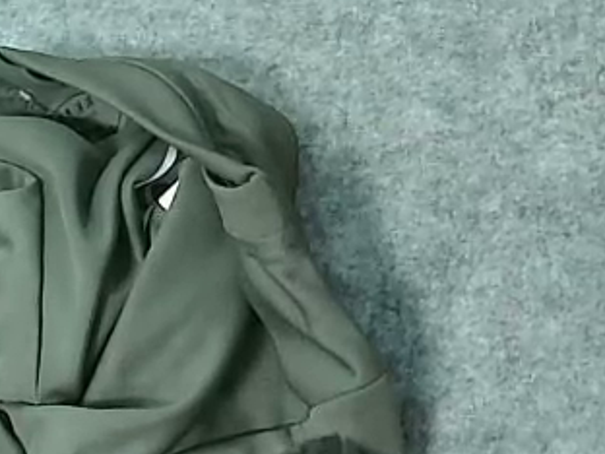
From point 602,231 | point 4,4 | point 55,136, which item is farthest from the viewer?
point 4,4

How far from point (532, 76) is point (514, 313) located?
3.32 inches

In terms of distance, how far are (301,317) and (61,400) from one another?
89mm

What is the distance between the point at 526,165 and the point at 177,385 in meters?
0.141

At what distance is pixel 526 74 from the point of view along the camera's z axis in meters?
0.310

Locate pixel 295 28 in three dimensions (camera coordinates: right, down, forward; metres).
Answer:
(-0.002, -0.074, 0.339)

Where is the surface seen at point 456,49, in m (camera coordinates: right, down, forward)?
(0.056, -0.064, 0.320)

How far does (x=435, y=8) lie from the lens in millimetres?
325

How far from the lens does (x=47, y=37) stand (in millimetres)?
367

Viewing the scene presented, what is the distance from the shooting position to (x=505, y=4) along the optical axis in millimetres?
318

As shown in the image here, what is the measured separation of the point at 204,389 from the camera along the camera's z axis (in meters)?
0.292

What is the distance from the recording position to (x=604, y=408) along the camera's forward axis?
0.916ft

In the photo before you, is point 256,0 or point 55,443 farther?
point 256,0

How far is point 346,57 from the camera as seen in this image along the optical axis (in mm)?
331

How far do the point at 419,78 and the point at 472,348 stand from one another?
0.100 metres

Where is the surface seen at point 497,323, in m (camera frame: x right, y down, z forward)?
(0.067, 0.033, 0.295)

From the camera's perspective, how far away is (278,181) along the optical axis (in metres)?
0.296

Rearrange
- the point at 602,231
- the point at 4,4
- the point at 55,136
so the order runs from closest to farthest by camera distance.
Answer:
the point at 602,231, the point at 55,136, the point at 4,4

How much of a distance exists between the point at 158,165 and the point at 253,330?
0.065 meters

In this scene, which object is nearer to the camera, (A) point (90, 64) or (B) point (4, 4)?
(A) point (90, 64)

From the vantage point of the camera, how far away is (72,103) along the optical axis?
1.093 ft

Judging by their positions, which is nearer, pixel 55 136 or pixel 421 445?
pixel 421 445

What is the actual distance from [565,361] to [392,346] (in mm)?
60
